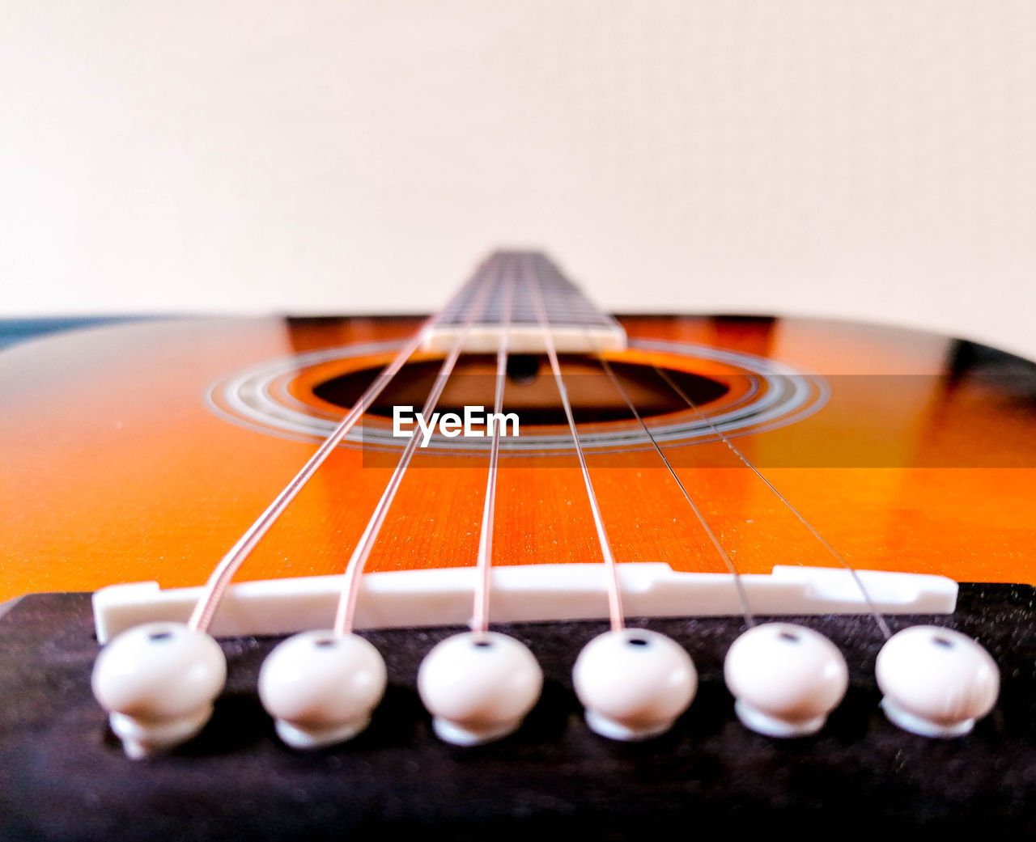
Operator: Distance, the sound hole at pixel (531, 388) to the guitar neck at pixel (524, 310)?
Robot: Roughly 38 millimeters.
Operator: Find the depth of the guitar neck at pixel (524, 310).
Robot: Roughly 247 millimeters.
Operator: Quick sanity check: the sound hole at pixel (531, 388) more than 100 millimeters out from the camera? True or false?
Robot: True.
